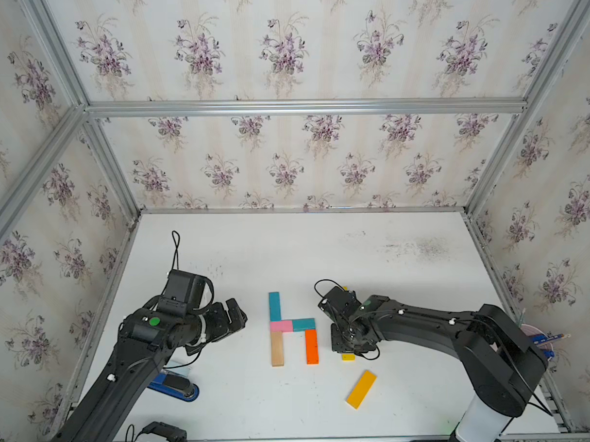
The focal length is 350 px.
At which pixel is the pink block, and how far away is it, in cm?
(283, 326), 94.2 cm
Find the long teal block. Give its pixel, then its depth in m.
(275, 315), 0.969 m
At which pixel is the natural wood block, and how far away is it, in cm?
(277, 342), 91.6 cm
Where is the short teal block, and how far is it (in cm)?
(299, 325), 94.2 cm
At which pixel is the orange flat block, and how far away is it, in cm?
(312, 357), 89.1 cm
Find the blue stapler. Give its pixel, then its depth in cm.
(178, 387), 80.4 cm
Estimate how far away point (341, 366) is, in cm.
88.8
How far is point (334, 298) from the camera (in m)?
0.741
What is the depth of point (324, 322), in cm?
95.0
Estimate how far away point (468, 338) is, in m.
0.481
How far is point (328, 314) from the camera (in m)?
0.758
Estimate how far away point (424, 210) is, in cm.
127.1
